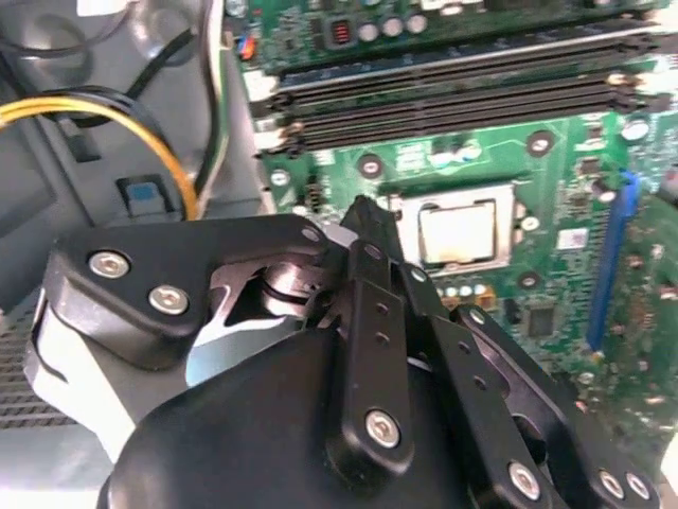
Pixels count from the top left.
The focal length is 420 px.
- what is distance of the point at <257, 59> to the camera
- 6.8 inches
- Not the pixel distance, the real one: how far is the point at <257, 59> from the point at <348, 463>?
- 6.3 inches
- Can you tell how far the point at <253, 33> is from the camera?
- 6.6 inches
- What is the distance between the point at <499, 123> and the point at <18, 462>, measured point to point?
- 7.7 inches
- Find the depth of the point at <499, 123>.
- 7.0 inches
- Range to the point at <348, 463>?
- 2.4 inches
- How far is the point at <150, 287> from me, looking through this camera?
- 2.9 inches
